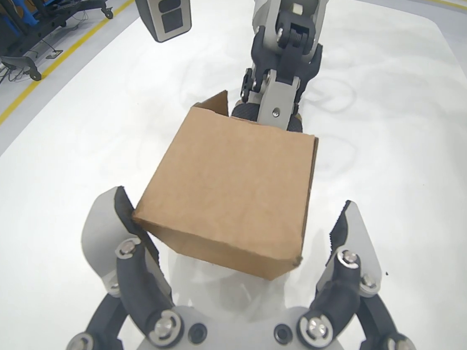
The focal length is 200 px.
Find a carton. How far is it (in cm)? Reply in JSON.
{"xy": [233, 195], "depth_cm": 10.2}
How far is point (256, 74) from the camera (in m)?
0.14
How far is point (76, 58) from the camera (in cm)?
147.6
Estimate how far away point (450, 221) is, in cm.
18.0
